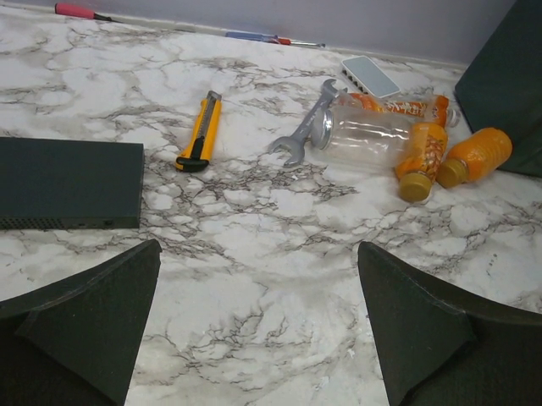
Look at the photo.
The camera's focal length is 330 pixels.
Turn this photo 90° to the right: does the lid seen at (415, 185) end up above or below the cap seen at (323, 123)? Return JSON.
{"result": "below"}
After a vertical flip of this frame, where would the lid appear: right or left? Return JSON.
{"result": "right"}
